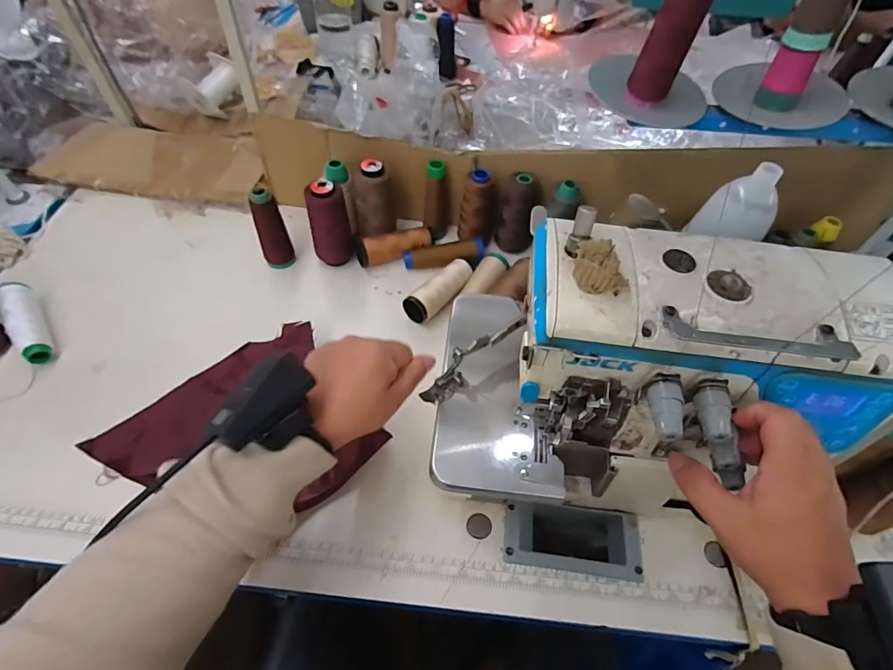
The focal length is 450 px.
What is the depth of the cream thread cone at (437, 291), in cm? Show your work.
Edges: (407, 316), (471, 267)
Real size ≈ 10.8 cm
Size in pixels = √((471 - 407)² + (316 - 267)²) = 81 px
Depth = focal length · real size / size in pixels = 450 · 10.8 / 81 = 60.0 cm
